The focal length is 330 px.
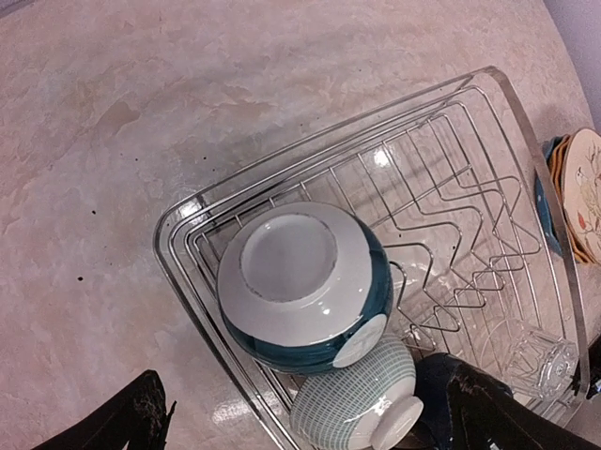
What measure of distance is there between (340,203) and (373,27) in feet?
0.695

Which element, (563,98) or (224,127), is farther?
(563,98)

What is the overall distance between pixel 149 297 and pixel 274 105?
20.6 cm

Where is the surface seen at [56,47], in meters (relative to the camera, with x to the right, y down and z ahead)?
(-0.251, -0.183, 0.239)

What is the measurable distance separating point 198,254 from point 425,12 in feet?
1.309

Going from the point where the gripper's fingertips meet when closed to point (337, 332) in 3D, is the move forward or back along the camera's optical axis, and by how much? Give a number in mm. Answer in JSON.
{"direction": "forward", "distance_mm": 67}

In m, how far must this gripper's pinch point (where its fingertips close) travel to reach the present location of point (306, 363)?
0.078

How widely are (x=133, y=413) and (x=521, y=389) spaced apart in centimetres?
35.0

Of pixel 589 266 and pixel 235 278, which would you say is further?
pixel 589 266

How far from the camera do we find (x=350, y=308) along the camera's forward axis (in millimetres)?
164

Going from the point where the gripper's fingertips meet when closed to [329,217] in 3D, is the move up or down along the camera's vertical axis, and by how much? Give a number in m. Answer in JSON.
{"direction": "up", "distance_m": 0.056}

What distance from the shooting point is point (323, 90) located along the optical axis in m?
0.307

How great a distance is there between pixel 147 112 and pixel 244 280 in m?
0.193

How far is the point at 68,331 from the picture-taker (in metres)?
0.238

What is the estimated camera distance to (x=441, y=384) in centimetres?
24.0

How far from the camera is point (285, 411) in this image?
0.933ft

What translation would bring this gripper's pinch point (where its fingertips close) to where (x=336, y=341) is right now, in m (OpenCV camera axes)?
(0.017, 0.009, 0.069)

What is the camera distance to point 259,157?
28.9 centimetres

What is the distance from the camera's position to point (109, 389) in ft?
0.803

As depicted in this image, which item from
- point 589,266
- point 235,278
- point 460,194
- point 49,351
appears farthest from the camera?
point 589,266

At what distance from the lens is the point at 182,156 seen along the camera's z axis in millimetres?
272

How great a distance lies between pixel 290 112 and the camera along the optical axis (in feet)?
0.977

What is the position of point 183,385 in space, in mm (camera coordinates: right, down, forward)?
(-106, 145, 263)

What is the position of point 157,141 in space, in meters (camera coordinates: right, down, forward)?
(-0.127, -0.074, 0.267)

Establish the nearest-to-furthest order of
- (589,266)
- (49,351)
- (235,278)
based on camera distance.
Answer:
1. (235,278)
2. (49,351)
3. (589,266)

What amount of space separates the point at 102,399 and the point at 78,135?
0.808 feet

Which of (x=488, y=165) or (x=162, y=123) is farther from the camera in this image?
(x=488, y=165)
